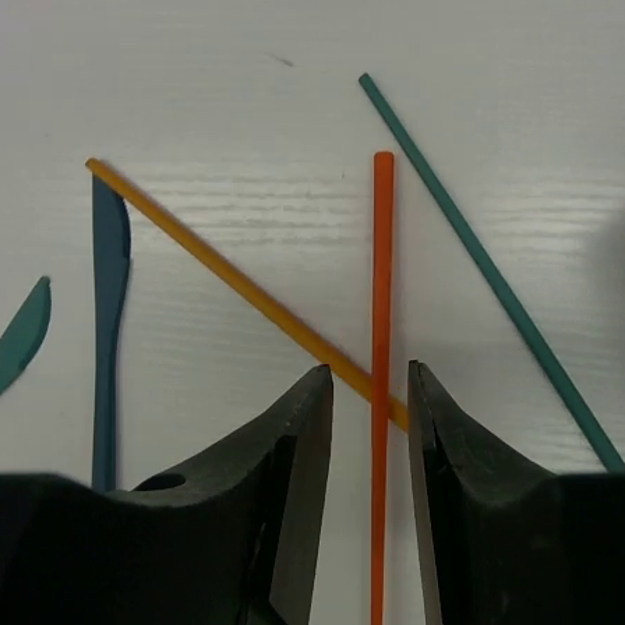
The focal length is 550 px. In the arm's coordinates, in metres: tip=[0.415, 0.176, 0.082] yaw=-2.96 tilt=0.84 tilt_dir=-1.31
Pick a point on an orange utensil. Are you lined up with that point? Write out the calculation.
Orange utensil: at (382, 272)
Going straight down, the gripper lands at: (388, 351)
Error right in the picture ≈ -0.002 m
Error up in the picture ≈ 0.029 m
Picture right, in the arm's axes = (cos(yaw), sin(yaw)) = (cos(-2.96), sin(-2.96)) = (-0.984, -0.181)
Picture up, in the arm's axes = (-sin(yaw), cos(yaw)) = (0.181, -0.984)
Move = error right × picture right + error up × picture up = -0.002 × (-0.984, -0.181) + 0.029 × (0.181, -0.984) = (0.007, -0.028) m
New position = tip + move = (0.415, 0.176) + (0.007, -0.028) = (0.422, 0.148) m
Length of the move = √(0.007² + (-0.028)²) = 0.029 m
Lined up (within 0.02 m)? 0.029 ≥ 0.02, so no
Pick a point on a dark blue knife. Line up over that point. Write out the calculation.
Dark blue knife: at (108, 314)
Going straight down, the gripper lands at: (388, 351)
Error right in the picture ≈ -0.108 m
Error up in the picture ≈ 0.015 m
Picture right, in the arm's axes = (cos(yaw), sin(yaw)) = (cos(-2.96), sin(-2.96)) = (-0.984, -0.181)
Picture up, in the arm's axes = (-sin(yaw), cos(yaw)) = (0.181, -0.984)
Move = error right × picture right + error up × picture up = -0.108 × (-0.984, -0.181) + 0.015 × (0.181, -0.984) = (0.109, 0.005) m
New position = tip + move = (0.415, 0.176) + (0.109, 0.005) = (0.524, 0.181) m
Length of the move = √(0.109² + 0.005²) = 0.109 m
Lined up to begin with (within 0.02 m)? 0.109 ≥ 0.02, so no
